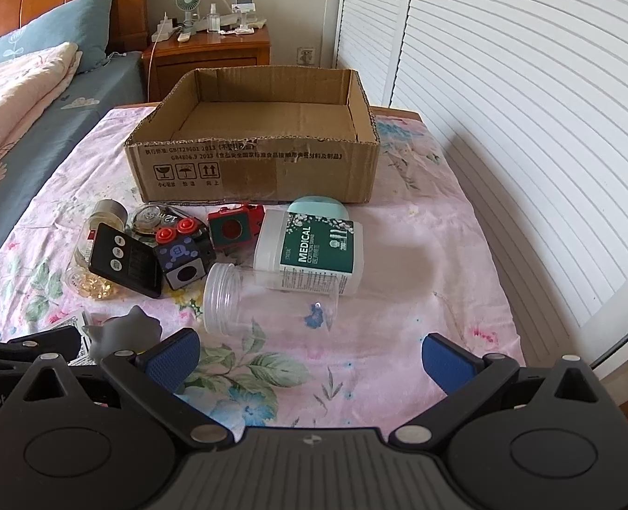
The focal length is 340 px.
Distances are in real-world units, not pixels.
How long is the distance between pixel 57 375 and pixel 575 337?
49.2 centimetres

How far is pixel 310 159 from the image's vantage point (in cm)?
31.2

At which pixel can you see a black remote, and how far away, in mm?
(126,257), 257 mm

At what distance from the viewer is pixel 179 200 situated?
0.343 metres

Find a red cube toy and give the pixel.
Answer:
(235,225)

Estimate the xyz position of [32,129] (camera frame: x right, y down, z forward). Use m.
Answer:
(-0.751, -0.333, 0.648)

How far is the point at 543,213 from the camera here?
39.9 centimetres

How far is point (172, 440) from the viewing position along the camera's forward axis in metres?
0.056

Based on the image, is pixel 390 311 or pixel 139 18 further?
pixel 139 18

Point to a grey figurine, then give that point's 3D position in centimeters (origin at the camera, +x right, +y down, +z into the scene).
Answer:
[122,331], at (-12.8, 5.1, 20.2)

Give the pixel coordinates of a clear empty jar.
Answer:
(268,300)

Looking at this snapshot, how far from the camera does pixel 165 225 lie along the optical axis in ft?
1.025

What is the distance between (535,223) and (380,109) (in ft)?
1.011

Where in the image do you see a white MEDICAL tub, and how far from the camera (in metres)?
(310, 251), 0.259 metres

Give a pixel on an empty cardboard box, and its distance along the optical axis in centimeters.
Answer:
(254, 139), 29.5 centimeters

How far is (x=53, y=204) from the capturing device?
0.337m

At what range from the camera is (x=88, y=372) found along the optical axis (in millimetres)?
75

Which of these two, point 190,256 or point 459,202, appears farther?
point 459,202

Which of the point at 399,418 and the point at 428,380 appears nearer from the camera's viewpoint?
the point at 399,418

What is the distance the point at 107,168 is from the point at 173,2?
124.6cm

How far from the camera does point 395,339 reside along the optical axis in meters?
0.258

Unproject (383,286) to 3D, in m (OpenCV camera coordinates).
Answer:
(0.059, 0.027, 0.291)

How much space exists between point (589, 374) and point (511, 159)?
0.480 m
